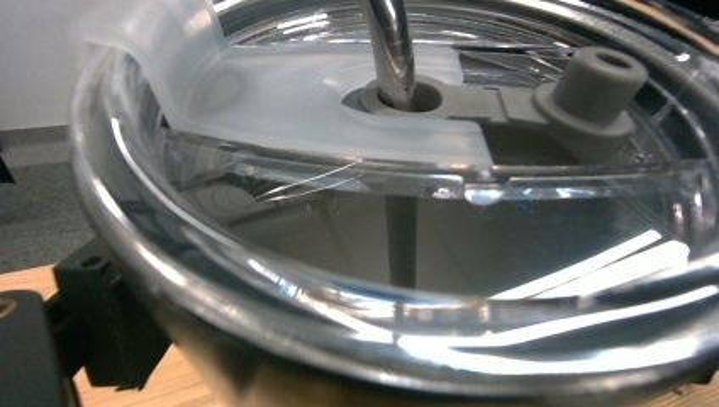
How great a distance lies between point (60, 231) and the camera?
114.2 cm

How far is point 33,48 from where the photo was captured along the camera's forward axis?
1.25 meters

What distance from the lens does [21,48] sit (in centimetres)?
124.4

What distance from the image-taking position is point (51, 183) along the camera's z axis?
4.227 ft

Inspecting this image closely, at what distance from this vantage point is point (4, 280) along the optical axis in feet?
1.07

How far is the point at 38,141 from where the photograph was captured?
1447 mm

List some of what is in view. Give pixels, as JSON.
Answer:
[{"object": "lid", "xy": [339, 109]}, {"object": "straw", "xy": [390, 43]}]
